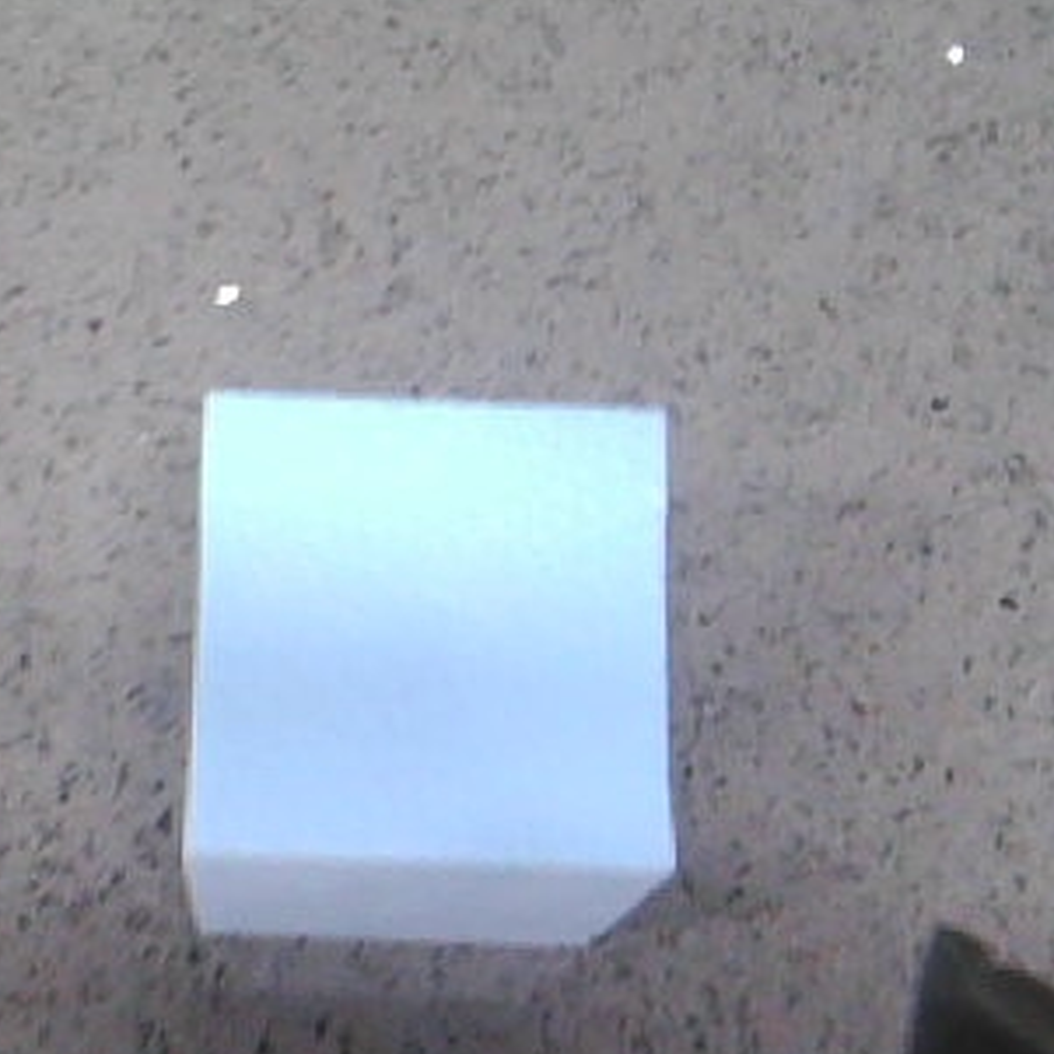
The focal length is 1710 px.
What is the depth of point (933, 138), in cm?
31.0
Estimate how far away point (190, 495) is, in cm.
28.4
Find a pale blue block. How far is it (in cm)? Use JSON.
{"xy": [432, 663], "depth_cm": 21.1}
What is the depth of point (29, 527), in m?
0.281
